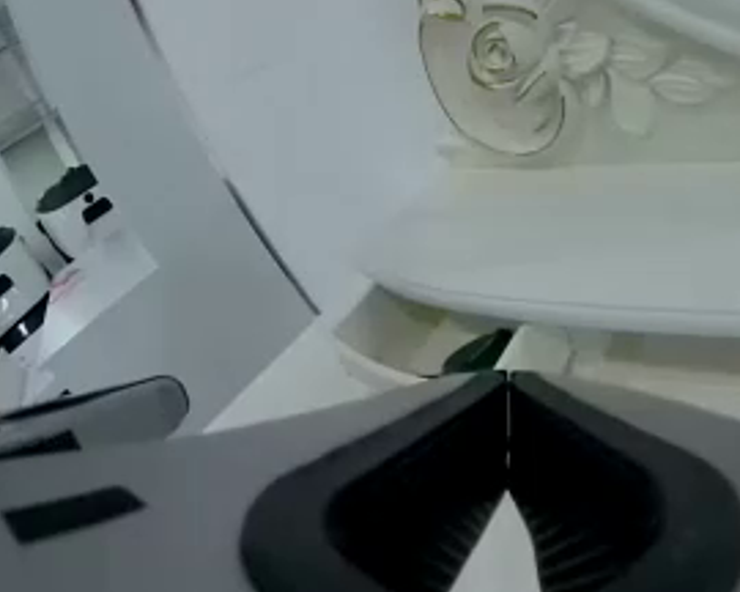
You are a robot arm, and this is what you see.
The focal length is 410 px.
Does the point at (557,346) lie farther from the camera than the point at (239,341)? No.
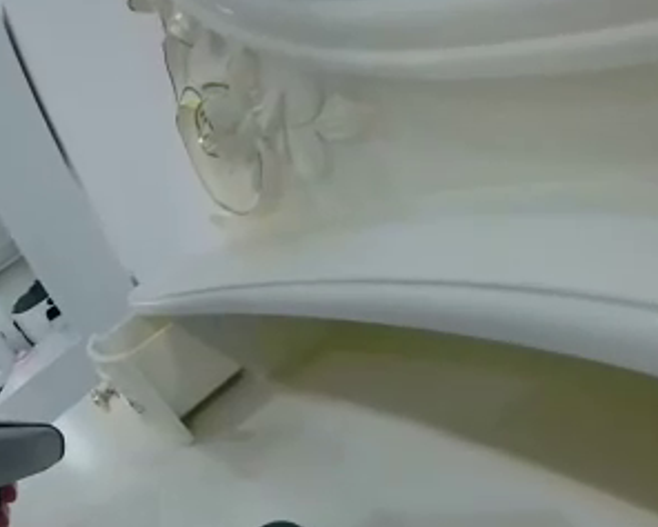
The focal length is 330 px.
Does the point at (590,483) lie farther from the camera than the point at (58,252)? No.
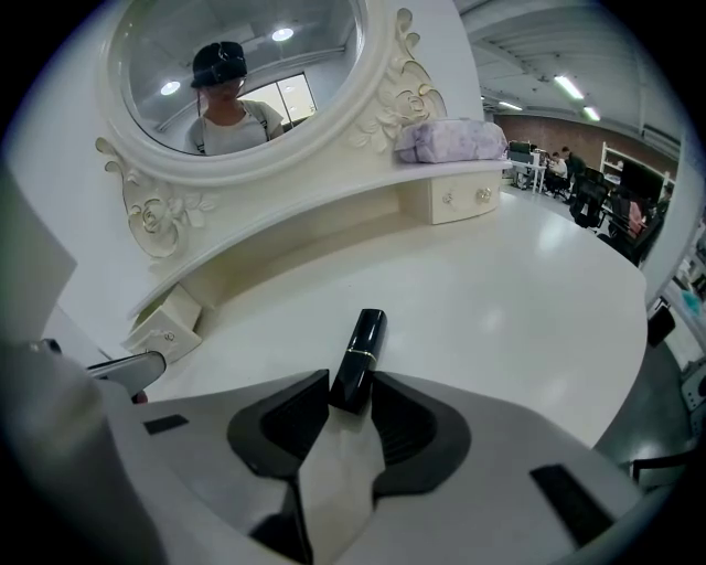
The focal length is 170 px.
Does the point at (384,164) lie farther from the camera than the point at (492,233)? Yes.
